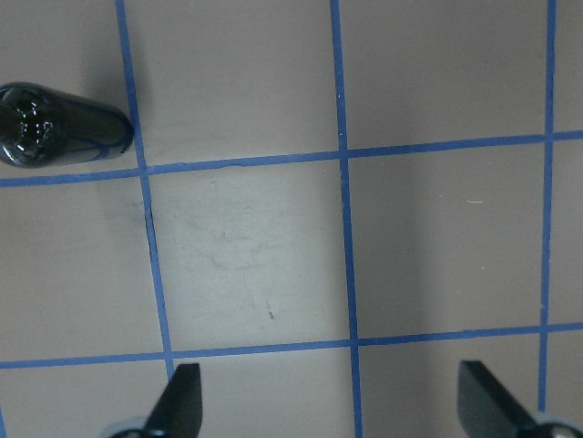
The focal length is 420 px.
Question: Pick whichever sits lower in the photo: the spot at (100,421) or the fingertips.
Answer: the spot at (100,421)

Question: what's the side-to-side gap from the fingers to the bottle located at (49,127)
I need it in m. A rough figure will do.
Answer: 0.21 left

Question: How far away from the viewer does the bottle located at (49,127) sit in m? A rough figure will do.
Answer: 0.34

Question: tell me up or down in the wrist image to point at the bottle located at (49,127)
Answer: up

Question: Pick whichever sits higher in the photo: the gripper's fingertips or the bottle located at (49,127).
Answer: the bottle located at (49,127)

